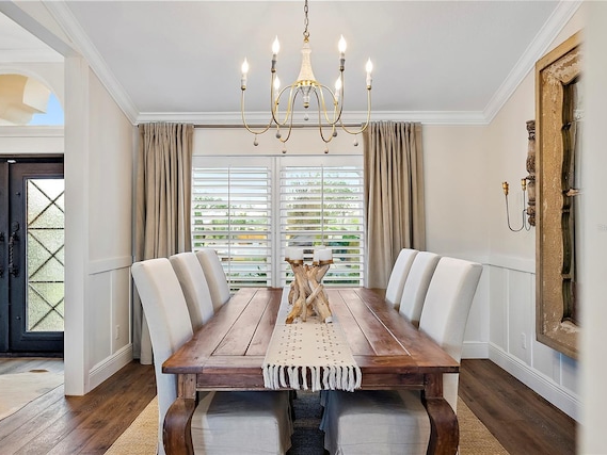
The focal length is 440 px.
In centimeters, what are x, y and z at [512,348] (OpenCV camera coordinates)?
(178, 104, 379)

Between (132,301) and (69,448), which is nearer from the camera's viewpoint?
(69,448)

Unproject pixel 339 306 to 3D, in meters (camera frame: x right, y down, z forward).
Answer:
(0.22, 0.49, 2.73)

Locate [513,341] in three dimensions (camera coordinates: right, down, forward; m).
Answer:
(1.78, 0.97, 3.77)

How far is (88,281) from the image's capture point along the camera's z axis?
10.9ft

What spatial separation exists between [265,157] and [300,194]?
515 millimetres

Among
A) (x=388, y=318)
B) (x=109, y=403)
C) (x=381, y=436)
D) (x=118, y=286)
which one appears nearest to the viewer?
(x=381, y=436)

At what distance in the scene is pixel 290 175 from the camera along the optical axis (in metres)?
4.38

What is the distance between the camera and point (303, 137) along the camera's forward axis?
434 cm

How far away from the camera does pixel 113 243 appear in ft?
12.6

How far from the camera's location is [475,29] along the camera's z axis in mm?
3187

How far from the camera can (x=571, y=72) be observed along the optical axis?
269 cm

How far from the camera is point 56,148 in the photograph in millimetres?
4147

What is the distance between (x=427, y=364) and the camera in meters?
1.59

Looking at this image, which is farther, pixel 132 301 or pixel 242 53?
pixel 132 301

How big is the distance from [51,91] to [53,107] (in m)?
0.31

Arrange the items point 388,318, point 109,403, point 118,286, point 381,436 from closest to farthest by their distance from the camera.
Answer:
point 381,436 < point 388,318 < point 109,403 < point 118,286

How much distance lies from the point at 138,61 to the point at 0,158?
6.09 ft

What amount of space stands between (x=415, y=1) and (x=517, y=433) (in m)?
2.82

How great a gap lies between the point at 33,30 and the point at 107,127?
958mm

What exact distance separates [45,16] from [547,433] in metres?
4.10

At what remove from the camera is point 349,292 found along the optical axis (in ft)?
10.9

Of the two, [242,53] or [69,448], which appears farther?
[242,53]
